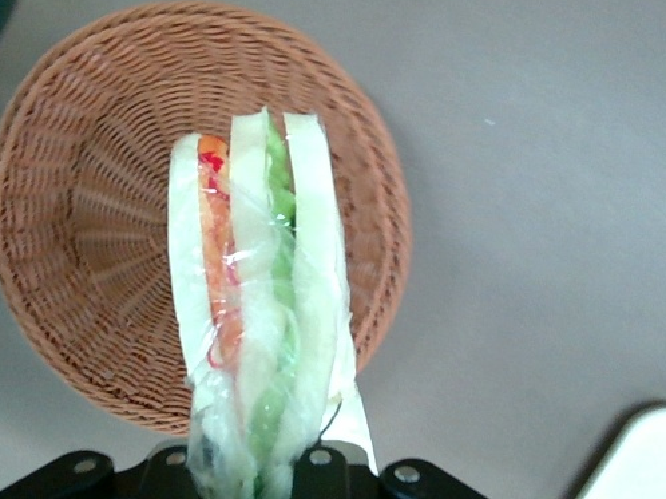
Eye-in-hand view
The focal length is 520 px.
Q: depth from camera for the point at (607, 236)
Tell me briefly.
A: 14.4 inches from the camera.
Q: Find the distance between the point at (52, 410) and the camera. Tell me briefly.
A: About 17.4 inches.
Q: Say the depth of the point at (653, 262). Tell me briefly.
A: Estimated at 14.4 inches.
Q: depth of the point at (466, 353)
Tell me briefly.
A: 15.5 inches.
